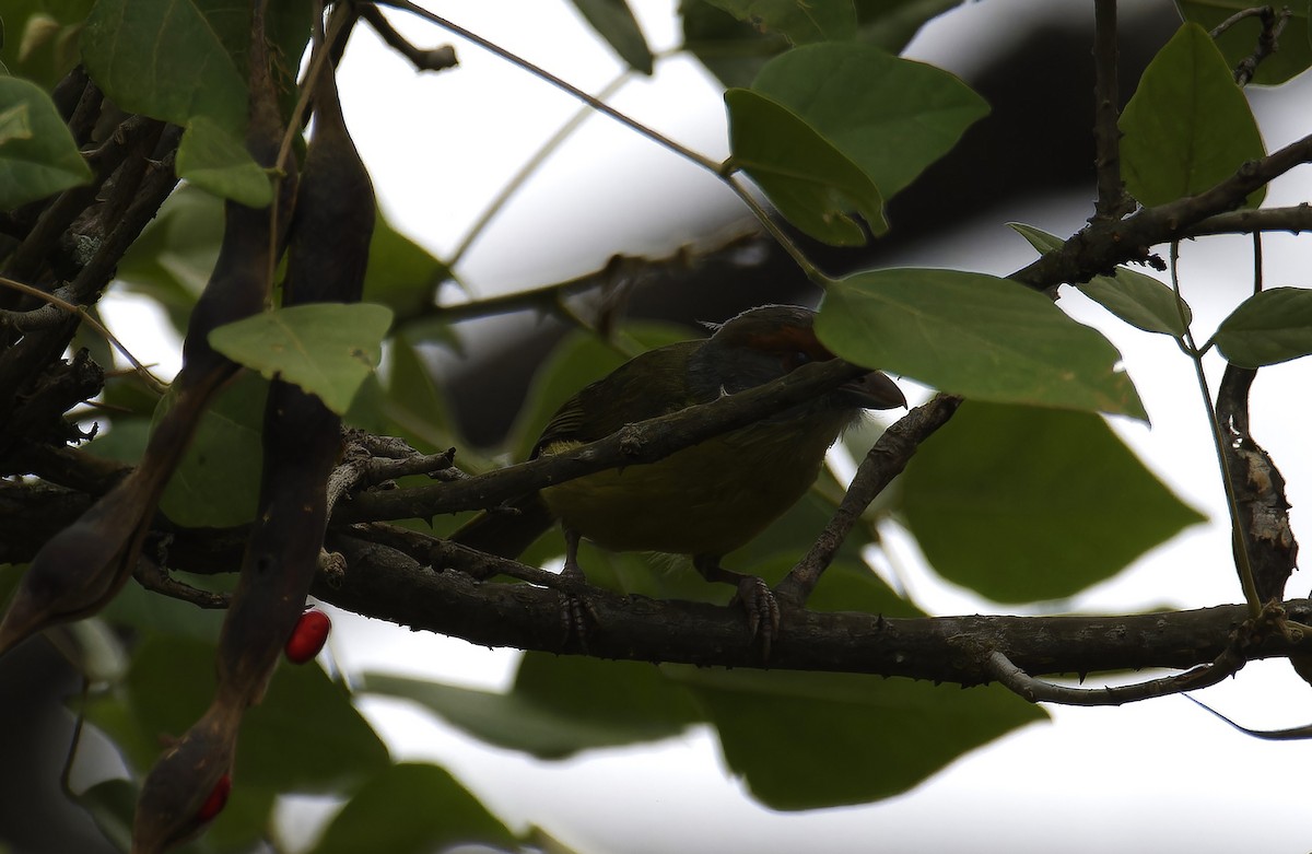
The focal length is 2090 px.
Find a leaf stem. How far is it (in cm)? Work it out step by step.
Pixel: (1218, 445)
Endpoints: (1170, 243), (1257, 616)
Apparent span = sqrt((1257 - 1170)^2 + (616 - 243)^2) = 383 px
Actual span: about 10.4 cm
Depth = focal length * actual span / apparent span = 2090 * 10.4 / 383 = 56.8 cm
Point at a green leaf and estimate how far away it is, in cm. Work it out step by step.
Pixel: (845, 730)
Endpoints: (716, 728), (1044, 717)
Apparent span = sqrt((1044 - 716)^2 + (728 - 717)^2) = 328 px
Actual span: about 11.8 cm
Depth = focal length * actual span / apparent span = 2090 * 11.8 / 328 = 75.2 cm
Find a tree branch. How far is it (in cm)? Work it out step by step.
Pixel: (599, 451)
Endpoints: (336, 521), (864, 372)
Apparent span = sqrt((864 - 336)^2 + (521 - 372)^2) = 549 px
Actual span: about 15.0 cm
Depth = focal length * actual span / apparent span = 2090 * 15.0 / 549 = 57.1 cm
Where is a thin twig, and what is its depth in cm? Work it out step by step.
Pixel: (1111, 693)
Endpoints: (993, 677), (1238, 671)
Apparent span = sqrt((1238 - 993)^2 + (677 - 671)^2) = 245 px
Actual span: about 6.7 cm
Depth = focal length * actual span / apparent span = 2090 * 6.7 / 245 = 57.2 cm
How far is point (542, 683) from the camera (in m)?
0.790
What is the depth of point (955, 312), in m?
0.508
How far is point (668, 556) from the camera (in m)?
1.009
